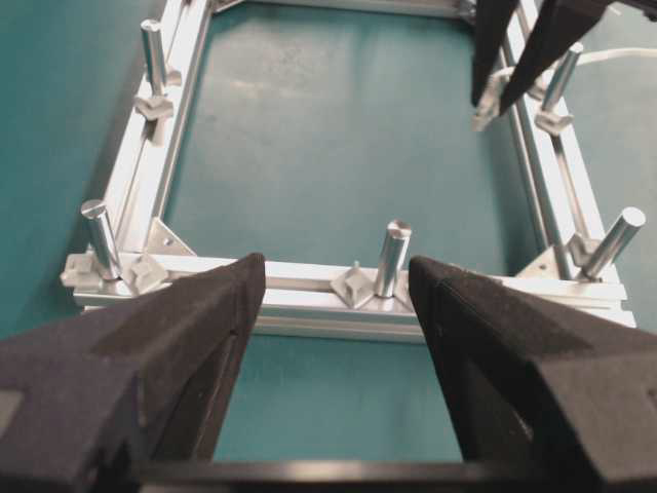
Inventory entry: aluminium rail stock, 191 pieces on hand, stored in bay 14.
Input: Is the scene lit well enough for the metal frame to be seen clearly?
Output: Yes, it is well lit
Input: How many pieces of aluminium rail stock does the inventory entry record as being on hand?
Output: The entry records 191 pieces on hand.
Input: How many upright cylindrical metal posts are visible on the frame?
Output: Five
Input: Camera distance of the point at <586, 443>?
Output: It's about 6.9 cm away.
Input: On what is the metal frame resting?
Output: A flat green surface
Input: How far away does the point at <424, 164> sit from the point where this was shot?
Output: Close to 45.9 cm.
